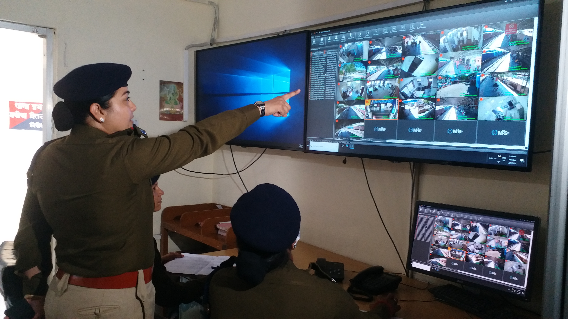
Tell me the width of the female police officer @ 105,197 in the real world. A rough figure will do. Somewhere near 0.4 metres.
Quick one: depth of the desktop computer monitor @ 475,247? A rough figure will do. It's 1.7 metres away.
